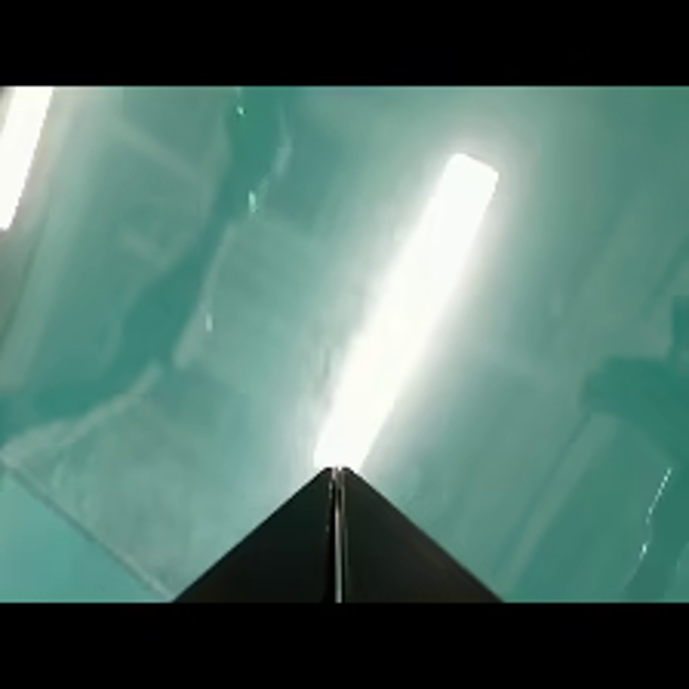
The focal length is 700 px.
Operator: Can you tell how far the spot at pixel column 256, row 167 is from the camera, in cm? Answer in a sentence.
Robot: The spot at pixel column 256, row 167 appears at a camera distance of 50 centimetres.
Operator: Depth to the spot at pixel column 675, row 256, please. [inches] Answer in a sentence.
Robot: From where the picture was taken, the spot at pixel column 675, row 256 is about 16 inches away.
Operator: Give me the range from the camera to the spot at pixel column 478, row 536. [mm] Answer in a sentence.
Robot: From the lens, the spot at pixel column 478, row 536 is about 473 millimetres away.
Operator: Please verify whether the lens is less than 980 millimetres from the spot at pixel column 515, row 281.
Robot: Yes
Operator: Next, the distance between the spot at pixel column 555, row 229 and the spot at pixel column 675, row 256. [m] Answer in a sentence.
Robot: Going straight from the spot at pixel column 555, row 229 to the spot at pixel column 675, row 256 covers 0.07 metres.
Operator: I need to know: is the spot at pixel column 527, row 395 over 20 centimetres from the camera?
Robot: Yes
